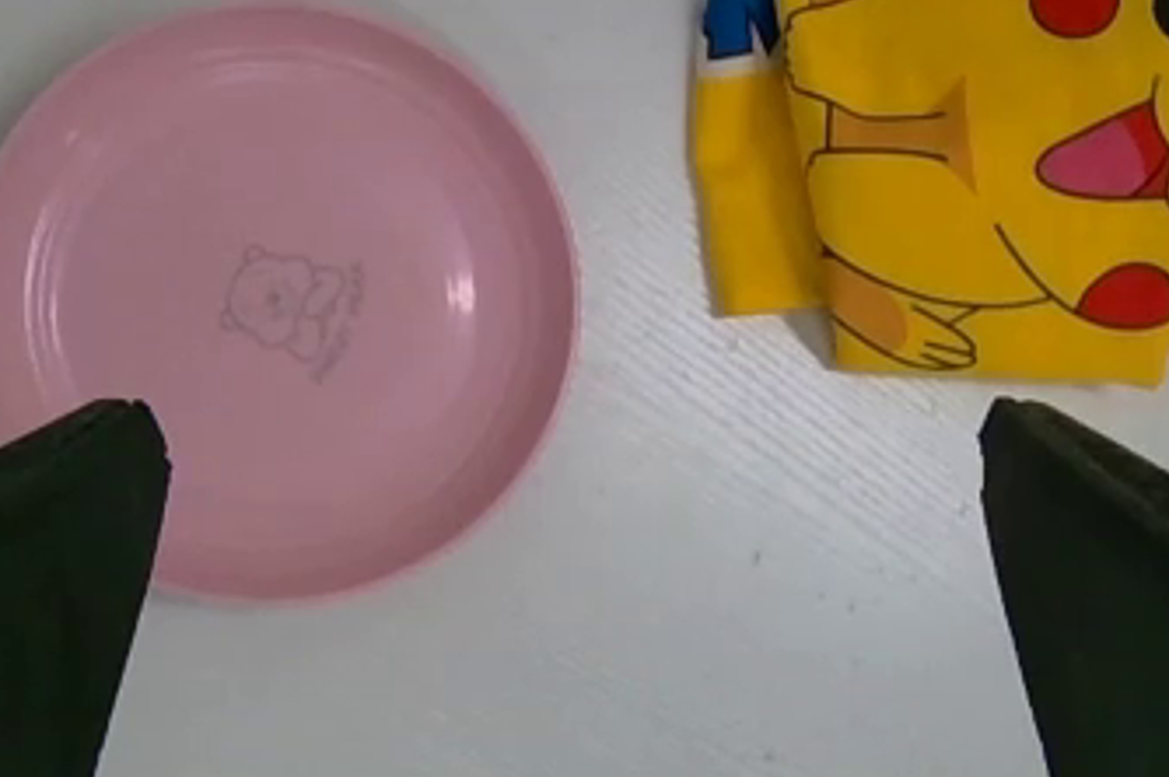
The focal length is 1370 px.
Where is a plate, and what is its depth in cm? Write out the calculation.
Position in the image: (267, 295)
Edge pixels: (45, 88), (502, 496)
Apparent size = √((502 − 45)² + (496 − 88)²) = 613 px
Real size ≈ 20.4 cm
Depth = focal length × real size ÷ apparent size = 1370 × 20.4 ÷ 613 = 45.6 cm
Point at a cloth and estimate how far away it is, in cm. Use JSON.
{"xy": [999, 120], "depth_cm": 51.1}
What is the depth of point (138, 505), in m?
0.14
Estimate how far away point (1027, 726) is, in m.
0.54
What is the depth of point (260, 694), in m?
0.46
